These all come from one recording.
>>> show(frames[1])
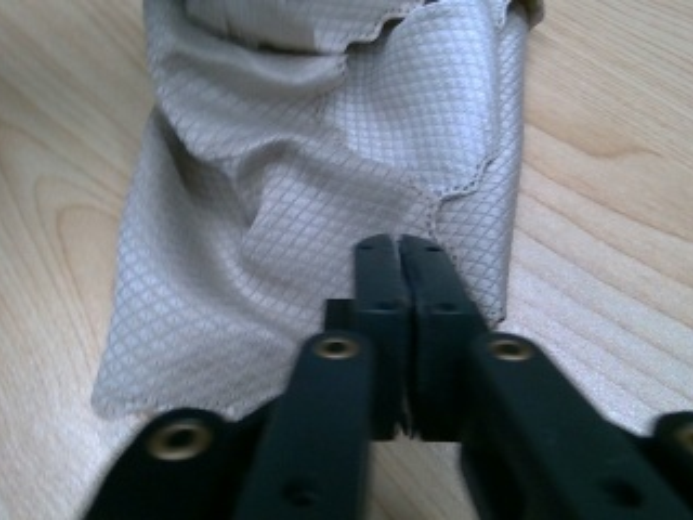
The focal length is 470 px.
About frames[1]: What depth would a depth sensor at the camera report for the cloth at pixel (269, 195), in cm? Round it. 11
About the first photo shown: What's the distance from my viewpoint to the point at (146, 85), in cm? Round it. 16
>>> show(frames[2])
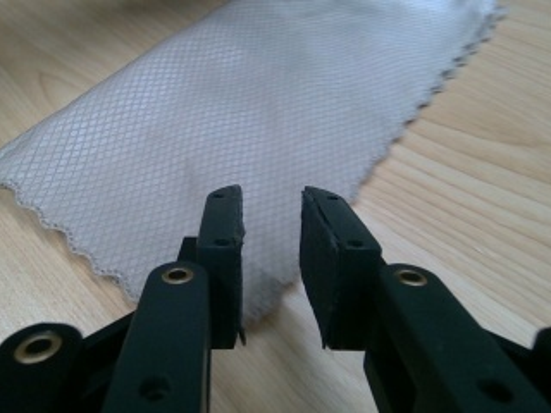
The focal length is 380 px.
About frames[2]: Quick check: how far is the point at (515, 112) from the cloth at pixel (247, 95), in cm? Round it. 12
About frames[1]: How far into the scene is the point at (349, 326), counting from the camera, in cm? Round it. 7
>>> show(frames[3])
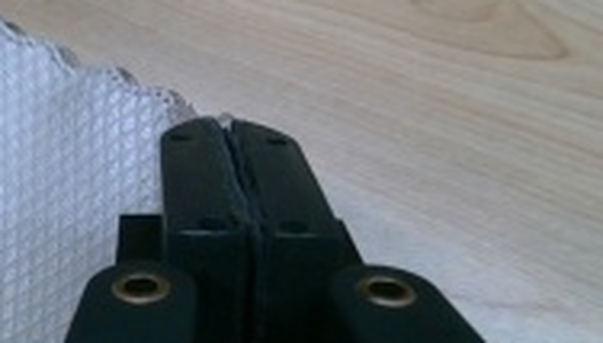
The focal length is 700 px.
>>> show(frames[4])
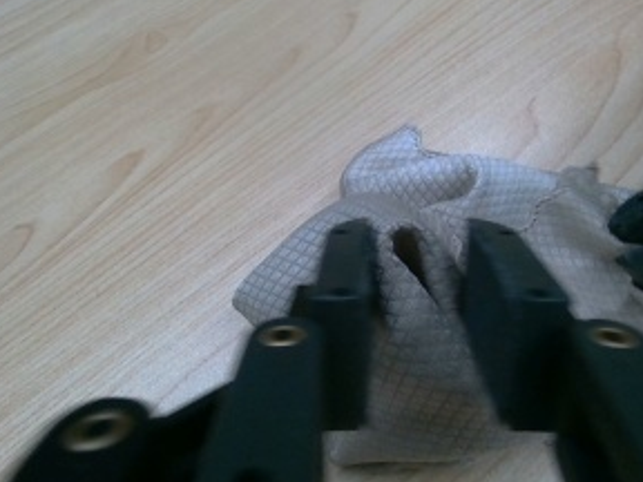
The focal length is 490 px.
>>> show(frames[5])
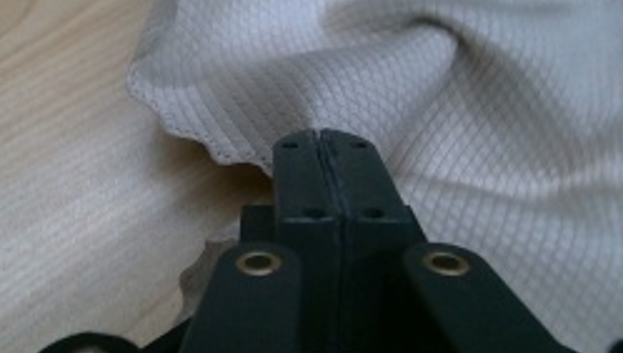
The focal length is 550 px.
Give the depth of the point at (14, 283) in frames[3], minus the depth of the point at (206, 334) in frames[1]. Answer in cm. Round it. 3
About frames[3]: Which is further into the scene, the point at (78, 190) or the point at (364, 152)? point at (364, 152)
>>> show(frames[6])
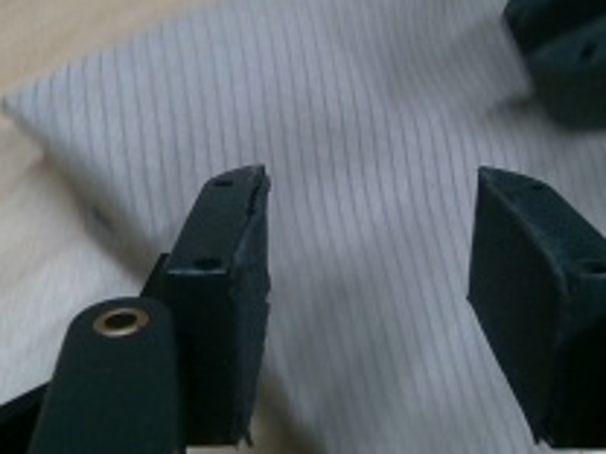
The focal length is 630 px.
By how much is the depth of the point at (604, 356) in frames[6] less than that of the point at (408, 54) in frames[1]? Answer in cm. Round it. 5
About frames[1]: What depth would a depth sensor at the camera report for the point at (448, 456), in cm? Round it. 10
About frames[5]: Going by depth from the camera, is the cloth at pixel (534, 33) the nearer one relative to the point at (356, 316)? no
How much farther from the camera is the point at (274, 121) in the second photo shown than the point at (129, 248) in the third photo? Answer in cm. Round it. 8
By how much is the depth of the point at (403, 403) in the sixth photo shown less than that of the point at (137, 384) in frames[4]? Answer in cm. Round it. 5
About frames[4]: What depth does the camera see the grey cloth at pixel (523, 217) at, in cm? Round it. 14
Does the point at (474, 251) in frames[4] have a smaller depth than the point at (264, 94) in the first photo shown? yes
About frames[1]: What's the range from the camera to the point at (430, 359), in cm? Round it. 7
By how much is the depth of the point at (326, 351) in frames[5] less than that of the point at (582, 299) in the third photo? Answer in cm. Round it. 7
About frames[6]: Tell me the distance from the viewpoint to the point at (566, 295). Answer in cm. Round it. 7
